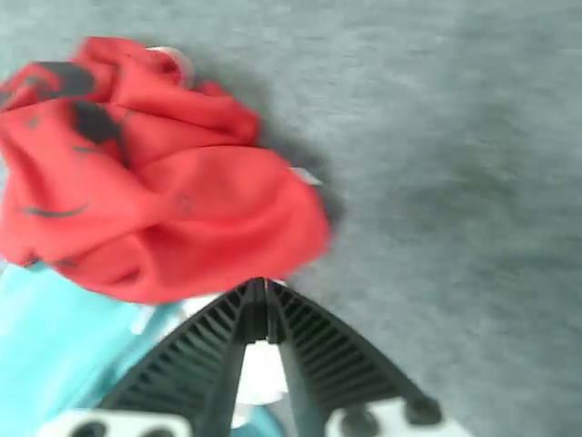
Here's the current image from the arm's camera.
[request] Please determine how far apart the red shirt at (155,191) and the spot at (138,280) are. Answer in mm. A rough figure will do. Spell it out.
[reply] forty-three millimetres
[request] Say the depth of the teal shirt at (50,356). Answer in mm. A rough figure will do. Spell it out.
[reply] one hundred ninety-five millimetres
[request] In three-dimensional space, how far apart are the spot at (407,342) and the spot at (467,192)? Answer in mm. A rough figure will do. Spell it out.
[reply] eighty-six millimetres
